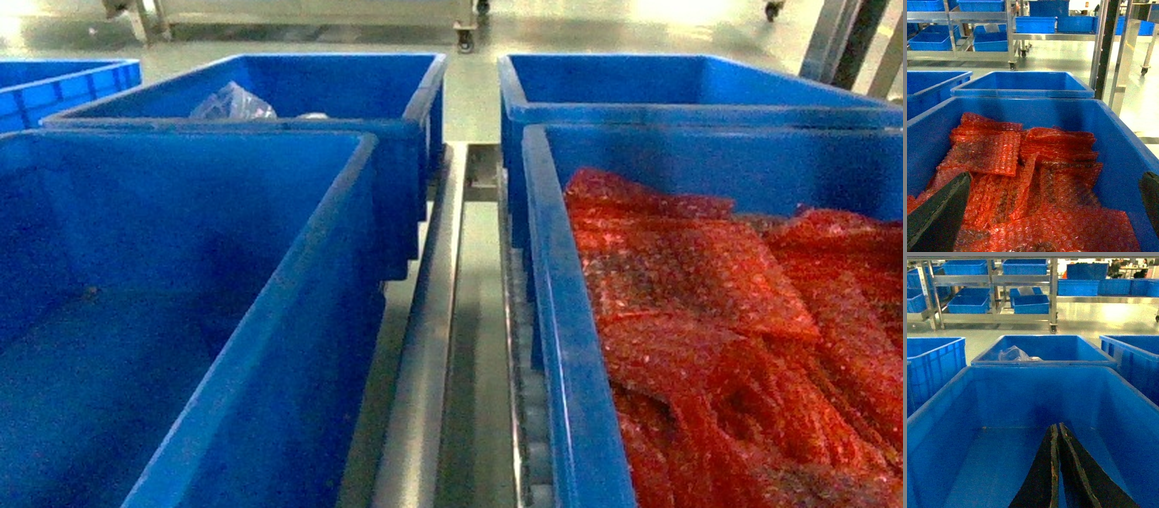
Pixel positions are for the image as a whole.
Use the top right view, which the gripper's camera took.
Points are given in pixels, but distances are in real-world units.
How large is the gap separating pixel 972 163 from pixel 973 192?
0.251ft

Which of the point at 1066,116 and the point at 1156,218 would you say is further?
the point at 1066,116

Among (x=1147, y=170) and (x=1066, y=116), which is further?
(x=1066, y=116)

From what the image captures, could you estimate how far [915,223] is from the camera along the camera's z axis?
0.066m

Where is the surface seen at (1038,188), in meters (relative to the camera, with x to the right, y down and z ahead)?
(0.009, 0.099, 0.333)

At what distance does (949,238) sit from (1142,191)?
0.288 ft

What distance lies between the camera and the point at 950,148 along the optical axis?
444 mm

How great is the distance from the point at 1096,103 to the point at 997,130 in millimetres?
229

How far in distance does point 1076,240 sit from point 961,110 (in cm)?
39.3

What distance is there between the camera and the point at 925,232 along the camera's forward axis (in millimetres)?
65

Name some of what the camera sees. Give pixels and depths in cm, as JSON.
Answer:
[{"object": "full bin", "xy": [1115, 136], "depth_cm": 33.1}]

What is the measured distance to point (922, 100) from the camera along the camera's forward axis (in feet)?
1.827

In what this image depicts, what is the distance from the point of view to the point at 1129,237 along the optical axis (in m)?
0.221

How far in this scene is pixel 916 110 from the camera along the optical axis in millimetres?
533

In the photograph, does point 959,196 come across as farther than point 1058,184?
No

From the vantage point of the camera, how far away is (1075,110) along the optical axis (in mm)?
500

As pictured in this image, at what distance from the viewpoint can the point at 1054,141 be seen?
1.373 ft

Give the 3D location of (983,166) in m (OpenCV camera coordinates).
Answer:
(-0.082, 0.068, 0.353)
